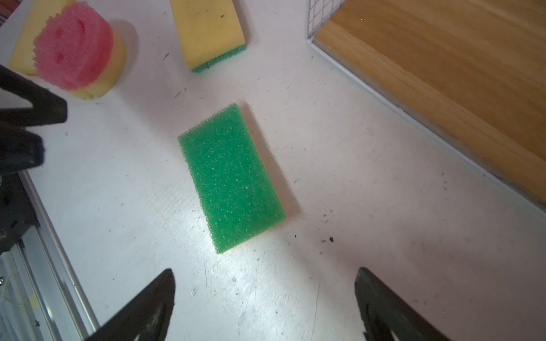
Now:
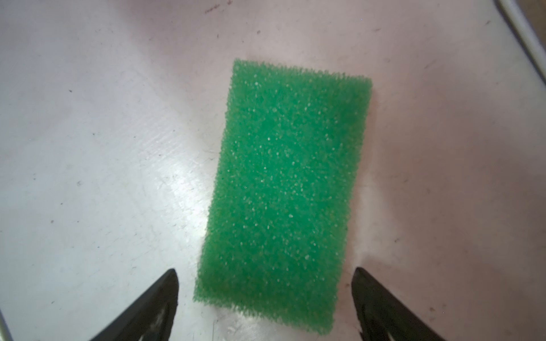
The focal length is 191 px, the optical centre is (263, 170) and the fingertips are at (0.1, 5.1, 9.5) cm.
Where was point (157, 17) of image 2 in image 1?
[152, 107]
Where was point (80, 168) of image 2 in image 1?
[121, 195]
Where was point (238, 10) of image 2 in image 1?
[190, 91]
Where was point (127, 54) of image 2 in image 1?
[139, 129]
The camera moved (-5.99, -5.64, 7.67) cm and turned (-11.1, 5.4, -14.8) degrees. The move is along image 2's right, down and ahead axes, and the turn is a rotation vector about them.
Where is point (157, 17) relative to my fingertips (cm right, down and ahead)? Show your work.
Match in image 1: (152, 107)
Lens distortion: small, but non-square pixels can throw off triangulation
Depth by eye ~ 12.1 cm
Right of the camera ~ -6.7 cm
Down from the camera ~ -9.0 cm
Offset = (right, down, depth) - fingertips = (-6.7, -9.0, 12.1) - (0.1, 5.1, 9.5) = (-6.8, -14.1, 2.6) cm
Would the fingertips close on that exact spot? no
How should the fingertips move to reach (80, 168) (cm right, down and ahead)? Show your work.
Match in image 1: (121, 195)
Lens distortion: small
With the camera's turn undone = (121, 195) rotated by (11.1, -5.4, 14.8) degrees = (92, 116)
Disparity in y = 116 - 168 = -52 px
Pixels from centre = 116 - 170 = -54 px
Depth = (focal length * move down - pixels from centre * move ahead) / disparity = (191 * (-5.64) - (-54) * 7.67) / (-52) = (-1077.24 - (-414.18)) / (-52) = -663.06 / (-52) = 12.8 cm
Right of the camera = (x - centre x) * depth / focal length = (80 - 263) * 12.8 / 191 = -12.3 cm
Down from the camera = (y - centre y) * depth / focal length = (168 - 170) * 12.8 / 191 = -0.1 cm
Offset = (right, down, depth) - fingertips = (-12.3, -0.1, 12.8) - (0.1, 5.1, 9.5) = (-12.4, -5.2, 3.3) cm
Would the fingertips close on that exact spot? no
